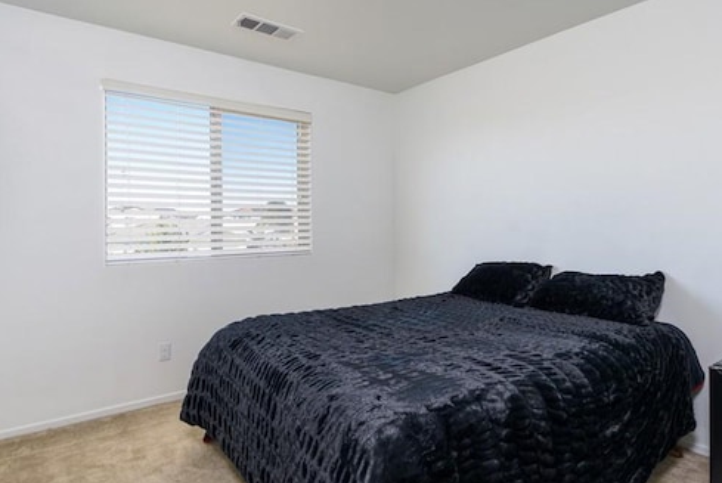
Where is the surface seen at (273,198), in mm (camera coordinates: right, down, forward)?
(-719, -352, 3603)

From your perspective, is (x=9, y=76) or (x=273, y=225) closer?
(x=9, y=76)

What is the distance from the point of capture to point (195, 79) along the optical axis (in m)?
3.15

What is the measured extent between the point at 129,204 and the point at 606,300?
3013 millimetres

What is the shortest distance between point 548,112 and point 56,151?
3225mm

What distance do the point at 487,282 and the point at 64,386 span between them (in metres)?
2.84

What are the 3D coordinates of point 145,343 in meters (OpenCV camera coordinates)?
(-1.47, 0.69, 2.96)

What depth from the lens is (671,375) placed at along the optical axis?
7.07 ft

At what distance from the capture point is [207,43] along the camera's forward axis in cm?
305

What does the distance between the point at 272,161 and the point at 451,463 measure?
2819 millimetres

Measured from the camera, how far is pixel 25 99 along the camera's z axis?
2545 millimetres

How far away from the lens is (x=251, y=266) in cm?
346

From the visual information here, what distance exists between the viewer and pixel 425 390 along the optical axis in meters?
1.45

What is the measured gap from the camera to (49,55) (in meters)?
2.61

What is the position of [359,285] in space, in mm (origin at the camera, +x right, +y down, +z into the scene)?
(-17, 415, 4118)

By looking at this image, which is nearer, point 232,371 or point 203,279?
point 232,371

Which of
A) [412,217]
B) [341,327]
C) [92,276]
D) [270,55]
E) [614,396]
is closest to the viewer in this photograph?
[614,396]

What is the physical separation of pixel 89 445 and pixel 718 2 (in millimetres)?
4138

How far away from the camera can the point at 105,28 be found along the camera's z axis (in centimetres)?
279

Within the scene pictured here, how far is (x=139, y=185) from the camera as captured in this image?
116 inches

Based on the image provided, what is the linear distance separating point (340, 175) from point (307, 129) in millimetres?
497

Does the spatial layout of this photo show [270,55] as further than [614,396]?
Yes

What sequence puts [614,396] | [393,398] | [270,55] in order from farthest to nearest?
[270,55] → [614,396] → [393,398]
